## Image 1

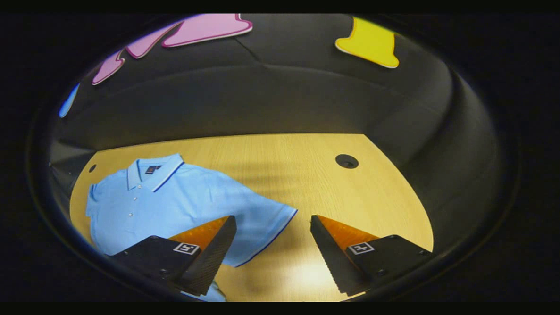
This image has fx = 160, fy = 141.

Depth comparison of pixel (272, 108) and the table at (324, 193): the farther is pixel (272, 108).
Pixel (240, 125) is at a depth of 0.370 meters.
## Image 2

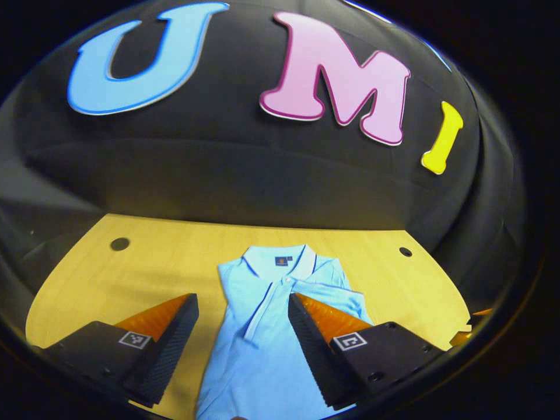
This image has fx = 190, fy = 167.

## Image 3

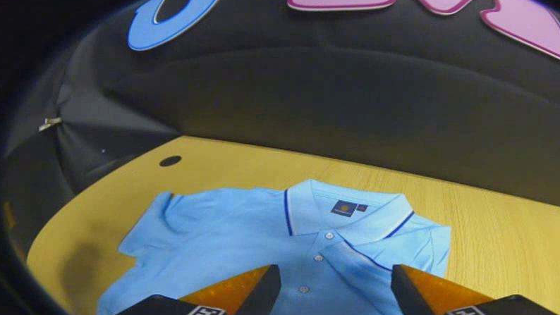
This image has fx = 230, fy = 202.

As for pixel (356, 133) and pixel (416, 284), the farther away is pixel (356, 133).
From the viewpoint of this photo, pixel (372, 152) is 0.371 meters away.
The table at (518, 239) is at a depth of 0.167 meters.
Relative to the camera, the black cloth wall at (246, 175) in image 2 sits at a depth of 0.372 meters.
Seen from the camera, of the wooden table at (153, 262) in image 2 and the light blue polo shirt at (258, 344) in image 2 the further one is the wooden table.
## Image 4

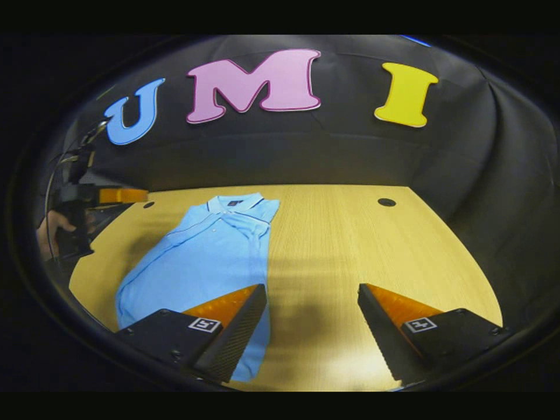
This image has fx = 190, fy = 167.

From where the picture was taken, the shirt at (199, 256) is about 0.388 meters away.
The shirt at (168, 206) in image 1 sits 0.203 meters from the camera.
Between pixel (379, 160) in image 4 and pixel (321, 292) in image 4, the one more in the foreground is pixel (321, 292) in image 4.
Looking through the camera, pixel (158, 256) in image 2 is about 0.325 meters away.
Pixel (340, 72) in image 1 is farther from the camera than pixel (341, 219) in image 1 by 0.055 meters.
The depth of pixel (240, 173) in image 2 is 0.366 meters.
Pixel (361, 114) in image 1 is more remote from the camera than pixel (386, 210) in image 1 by 0.154 meters.
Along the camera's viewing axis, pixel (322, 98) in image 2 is 0.275 meters out.
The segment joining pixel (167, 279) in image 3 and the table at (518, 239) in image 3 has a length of 0.505 meters.
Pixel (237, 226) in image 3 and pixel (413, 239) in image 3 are 0.233 meters apart.
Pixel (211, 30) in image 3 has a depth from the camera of 0.348 meters.
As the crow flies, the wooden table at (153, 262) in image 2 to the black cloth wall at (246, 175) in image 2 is 0.286 meters.
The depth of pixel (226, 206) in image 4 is 0.561 meters.
